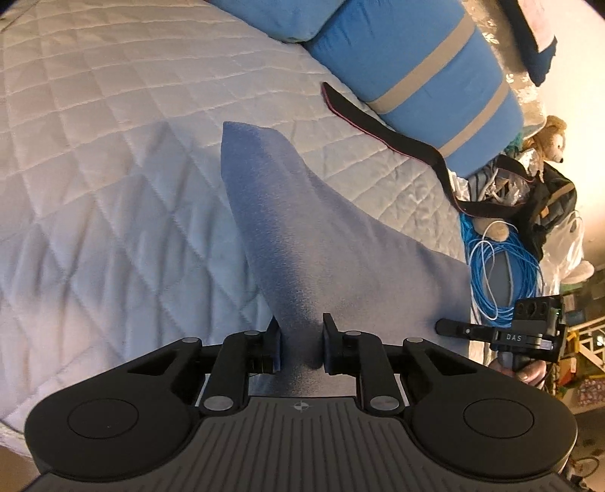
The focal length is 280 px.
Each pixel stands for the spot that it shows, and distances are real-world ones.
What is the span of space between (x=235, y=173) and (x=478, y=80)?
62.0 centimetres

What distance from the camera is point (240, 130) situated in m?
0.167

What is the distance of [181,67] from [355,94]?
36.0cm

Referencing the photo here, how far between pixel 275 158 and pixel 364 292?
4.21 inches

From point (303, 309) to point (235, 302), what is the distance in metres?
0.100

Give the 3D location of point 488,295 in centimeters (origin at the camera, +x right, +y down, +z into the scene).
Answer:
(54.7, 11.5, 68.0)

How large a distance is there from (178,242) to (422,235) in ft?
1.422

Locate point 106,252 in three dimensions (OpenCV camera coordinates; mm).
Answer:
(-125, -2, 151)

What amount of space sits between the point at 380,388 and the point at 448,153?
707 mm

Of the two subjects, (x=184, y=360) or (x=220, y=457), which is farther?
(x=184, y=360)

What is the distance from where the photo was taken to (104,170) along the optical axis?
162mm

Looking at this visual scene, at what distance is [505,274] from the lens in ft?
2.279

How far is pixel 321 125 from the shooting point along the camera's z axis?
14.83 inches

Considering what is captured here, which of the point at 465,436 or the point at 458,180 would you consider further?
the point at 458,180

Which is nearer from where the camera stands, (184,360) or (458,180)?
(184,360)

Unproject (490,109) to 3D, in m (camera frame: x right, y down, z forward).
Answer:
(0.465, -0.354, 0.501)

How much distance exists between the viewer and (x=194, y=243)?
0.199 m

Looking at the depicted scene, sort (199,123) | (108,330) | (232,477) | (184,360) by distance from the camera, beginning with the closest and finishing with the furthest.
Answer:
(232,477), (184,360), (108,330), (199,123)

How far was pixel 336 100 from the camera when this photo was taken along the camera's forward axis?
1.343ft

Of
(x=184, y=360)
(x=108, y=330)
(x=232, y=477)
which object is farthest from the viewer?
(x=108, y=330)

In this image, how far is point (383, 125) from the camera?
19.71 inches

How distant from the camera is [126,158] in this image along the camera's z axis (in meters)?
0.176

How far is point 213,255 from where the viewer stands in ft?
0.680
